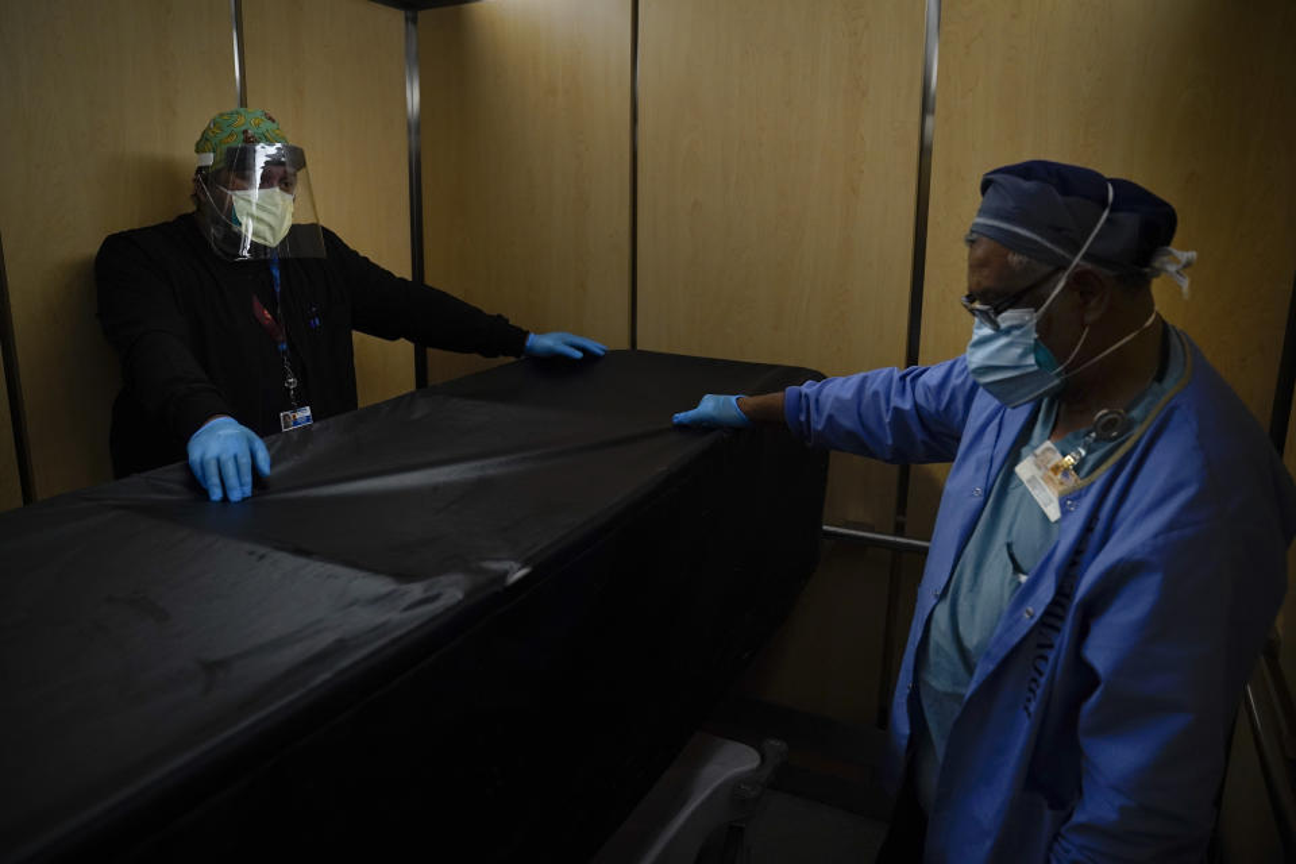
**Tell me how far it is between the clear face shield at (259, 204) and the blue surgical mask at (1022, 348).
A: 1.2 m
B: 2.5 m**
A

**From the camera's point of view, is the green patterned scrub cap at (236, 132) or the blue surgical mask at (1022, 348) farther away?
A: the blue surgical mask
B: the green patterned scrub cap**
B

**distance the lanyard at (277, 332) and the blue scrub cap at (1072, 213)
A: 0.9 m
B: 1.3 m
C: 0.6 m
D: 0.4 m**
B

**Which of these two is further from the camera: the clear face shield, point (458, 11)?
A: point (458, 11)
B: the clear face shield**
A

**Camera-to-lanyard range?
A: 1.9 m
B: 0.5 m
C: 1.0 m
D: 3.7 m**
A

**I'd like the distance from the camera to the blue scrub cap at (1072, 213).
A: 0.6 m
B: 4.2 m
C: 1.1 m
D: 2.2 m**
C

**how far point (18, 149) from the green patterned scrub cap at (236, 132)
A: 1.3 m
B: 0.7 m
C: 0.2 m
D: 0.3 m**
D

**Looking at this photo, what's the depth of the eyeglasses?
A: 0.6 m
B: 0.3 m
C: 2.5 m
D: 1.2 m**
D

